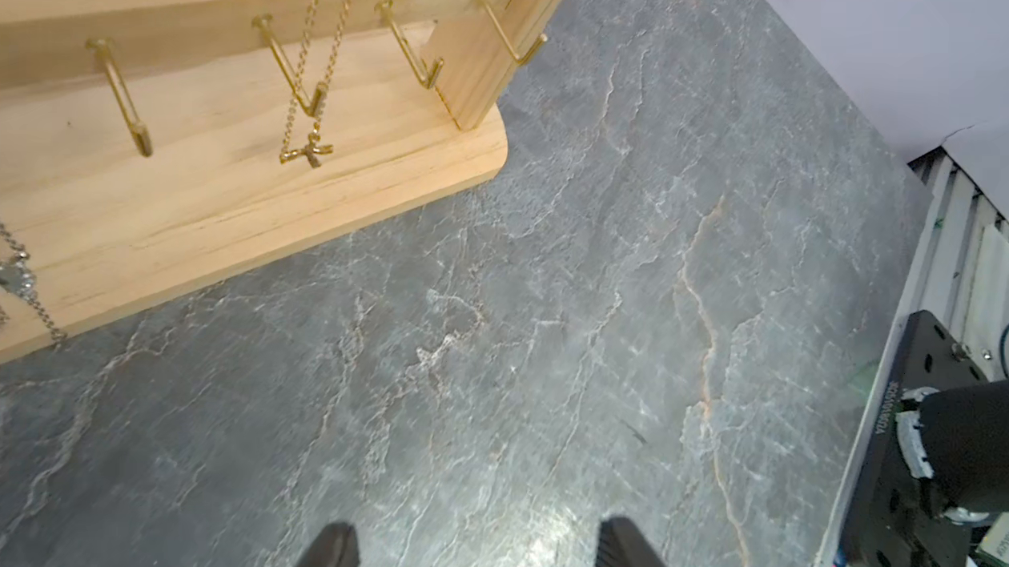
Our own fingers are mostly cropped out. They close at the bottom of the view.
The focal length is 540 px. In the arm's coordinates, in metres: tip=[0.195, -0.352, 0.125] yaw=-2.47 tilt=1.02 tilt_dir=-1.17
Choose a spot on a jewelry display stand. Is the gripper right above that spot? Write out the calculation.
Jewelry display stand: at (158, 236)
Going straight down, the gripper lands at: (338, 554)
Error right in the image ≈ -0.077 m
Error up in the image ≈ 0.092 m
Image right, in the arm's axes = (cos(yaw), sin(yaw)) = (cos(-2.47), sin(-2.47)) = (-0.783, -0.622)
Image up, in the arm's axes = (-sin(yaw), cos(yaw)) = (0.622, -0.783)
Move = error right · image right + error up · image up = -0.077 · (-0.783, -0.622) + 0.092 · (0.622, -0.783) = (0.118, -0.024) m
Target = tip + move = (0.195, -0.352) + (0.118, -0.024) = (0.313, -0.376) m
Distance to move = √(0.118² + (-0.024)²) = 0.120 m
Lined up (within 0.02 m)? 0.120 ≥ 0.02, so no
